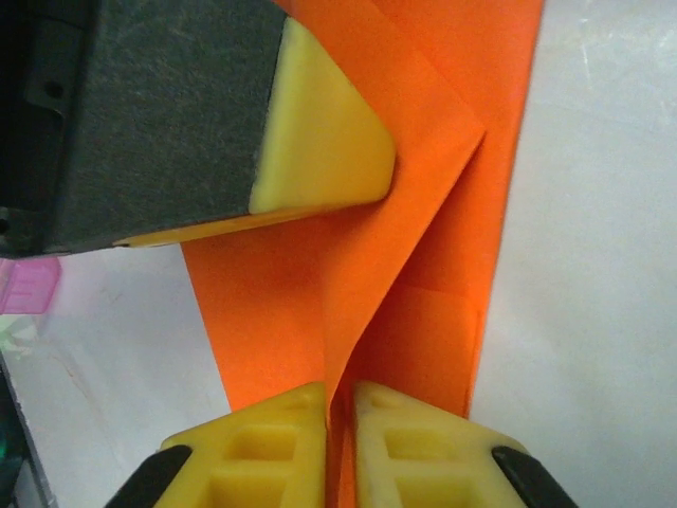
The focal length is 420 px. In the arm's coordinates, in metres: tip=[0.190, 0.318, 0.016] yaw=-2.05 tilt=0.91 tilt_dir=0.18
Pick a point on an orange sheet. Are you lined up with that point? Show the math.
Orange sheet: pixel (317, 296)
Spot straight below the gripper: (362, 399)
Gap right in the image ≈ -0.013 m
Gap up in the image ≈ 0.025 m
Image right, in the arm's axes = (cos(yaw), sin(yaw)) = (cos(-2.05), sin(-2.05)) = (-0.461, -0.887)
Image up, in the arm's axes = (-sin(yaw), cos(yaw)) = (0.887, -0.461)
Move = gap right × image right + gap up × image up = -0.013 × (-0.461, -0.887) + 0.025 × (0.887, -0.461) = (0.028, 0.000) m
Goal = tip + move = (0.190, 0.318) + (0.028, 0.000) = (0.218, 0.318) m
Length of the move = √(0.028² + 0.000²) = 0.028 m
Lined up (within 0.02 m)? 0.028 ≥ 0.02, so no
